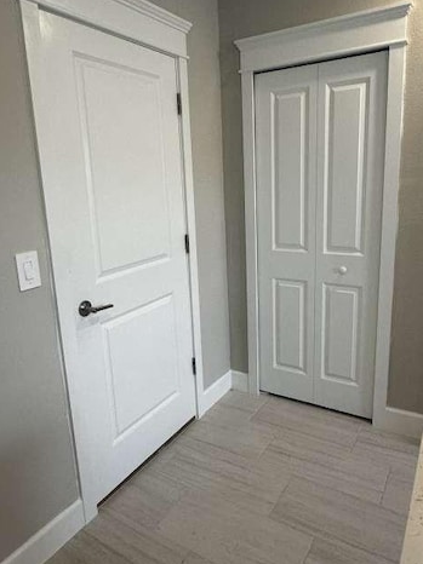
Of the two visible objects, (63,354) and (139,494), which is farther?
(139,494)

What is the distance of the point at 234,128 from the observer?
92.6 inches

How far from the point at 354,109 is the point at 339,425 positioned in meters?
1.73

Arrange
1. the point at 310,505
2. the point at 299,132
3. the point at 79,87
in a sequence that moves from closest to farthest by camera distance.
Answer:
the point at 79,87 < the point at 310,505 < the point at 299,132

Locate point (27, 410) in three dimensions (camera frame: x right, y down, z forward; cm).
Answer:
(-67, 46, 150)

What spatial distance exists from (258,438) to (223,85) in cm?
203

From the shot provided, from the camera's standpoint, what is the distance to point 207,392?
2.58 m

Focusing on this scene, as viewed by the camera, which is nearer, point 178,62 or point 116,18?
point 116,18

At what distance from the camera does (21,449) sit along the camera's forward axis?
1.50 metres

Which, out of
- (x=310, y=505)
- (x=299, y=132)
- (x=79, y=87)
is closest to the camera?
(x=79, y=87)

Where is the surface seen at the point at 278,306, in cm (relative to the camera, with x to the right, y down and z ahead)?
(41, 14, 253)

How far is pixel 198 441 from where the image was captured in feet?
7.57

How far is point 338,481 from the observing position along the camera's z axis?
1.97 meters

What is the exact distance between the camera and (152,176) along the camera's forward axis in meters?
1.92

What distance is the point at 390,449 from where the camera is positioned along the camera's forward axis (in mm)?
2168

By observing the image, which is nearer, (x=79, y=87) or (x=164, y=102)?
(x=79, y=87)

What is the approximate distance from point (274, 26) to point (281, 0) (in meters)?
0.12

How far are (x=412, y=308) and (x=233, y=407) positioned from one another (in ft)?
4.02

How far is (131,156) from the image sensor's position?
5.88ft

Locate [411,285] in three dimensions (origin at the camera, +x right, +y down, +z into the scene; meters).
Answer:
(1.01, 0.01, 2.07)

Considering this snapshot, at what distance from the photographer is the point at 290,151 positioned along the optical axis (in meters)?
2.22

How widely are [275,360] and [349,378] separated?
46cm

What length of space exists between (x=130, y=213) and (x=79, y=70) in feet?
1.99
